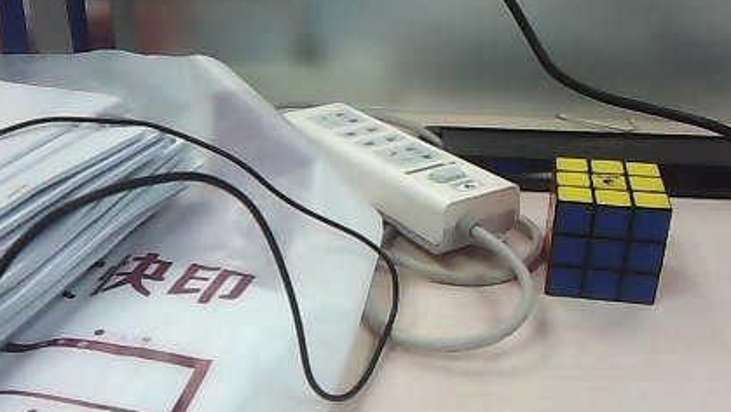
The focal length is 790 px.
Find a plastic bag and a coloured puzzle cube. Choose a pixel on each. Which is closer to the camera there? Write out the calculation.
Plastic bag: pixel (25, 336), depth ≈ 34.1 cm
Coloured puzzle cube: pixel (608, 227), depth ≈ 40.5 cm
Depths: 34.1 < 40.5
Closer: plastic bag
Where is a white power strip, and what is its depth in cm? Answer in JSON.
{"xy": [407, 171], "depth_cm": 46.8}
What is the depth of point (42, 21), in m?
0.516
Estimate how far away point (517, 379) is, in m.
0.368
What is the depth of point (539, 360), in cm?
38.2
